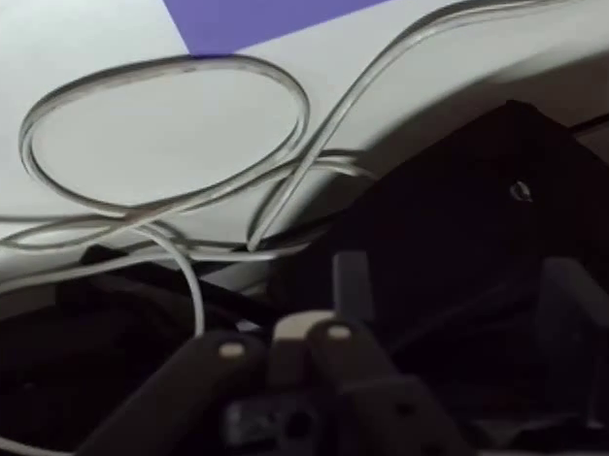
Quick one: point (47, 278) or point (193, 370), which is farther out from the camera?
point (47, 278)

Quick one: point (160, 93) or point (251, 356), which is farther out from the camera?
point (160, 93)

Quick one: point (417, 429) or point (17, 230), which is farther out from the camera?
point (17, 230)

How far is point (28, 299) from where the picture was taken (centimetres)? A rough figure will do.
68 centimetres

